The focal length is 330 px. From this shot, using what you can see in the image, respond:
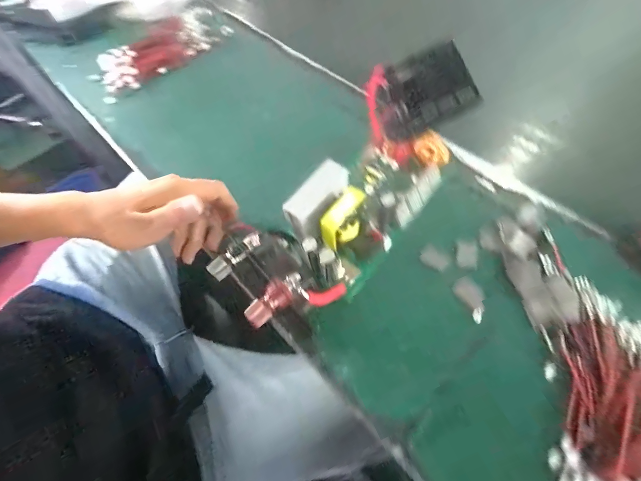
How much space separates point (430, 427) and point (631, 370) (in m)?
0.16

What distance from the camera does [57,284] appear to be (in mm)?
447

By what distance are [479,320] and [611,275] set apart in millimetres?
137

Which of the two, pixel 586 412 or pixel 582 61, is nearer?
pixel 586 412

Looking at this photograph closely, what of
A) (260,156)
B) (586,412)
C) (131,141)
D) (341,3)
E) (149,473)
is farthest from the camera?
(341,3)

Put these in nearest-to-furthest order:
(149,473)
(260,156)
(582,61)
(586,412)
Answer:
(586,412) < (149,473) < (260,156) < (582,61)

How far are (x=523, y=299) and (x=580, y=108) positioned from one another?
84.3 cm

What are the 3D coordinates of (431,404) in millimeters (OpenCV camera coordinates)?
(90, 134, 268)

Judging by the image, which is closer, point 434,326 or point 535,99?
point 434,326

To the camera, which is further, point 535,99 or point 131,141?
point 535,99

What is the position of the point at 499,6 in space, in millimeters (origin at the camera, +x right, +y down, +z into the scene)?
(422, -548, 773)

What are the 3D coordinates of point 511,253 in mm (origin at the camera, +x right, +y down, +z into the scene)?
(181, 12, 311)

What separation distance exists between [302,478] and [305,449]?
0.159 feet

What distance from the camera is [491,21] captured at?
2.613 feet

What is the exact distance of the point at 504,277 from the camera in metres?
0.30

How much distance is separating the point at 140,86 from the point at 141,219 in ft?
1.00

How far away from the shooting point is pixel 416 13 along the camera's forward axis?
29.74 inches

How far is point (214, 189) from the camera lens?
1.034ft

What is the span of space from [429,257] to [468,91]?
0.18 metres

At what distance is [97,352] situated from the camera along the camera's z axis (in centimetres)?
41.2

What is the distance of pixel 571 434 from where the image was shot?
0.24 m

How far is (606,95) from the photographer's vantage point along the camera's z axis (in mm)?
816

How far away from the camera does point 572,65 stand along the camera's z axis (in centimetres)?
82.1
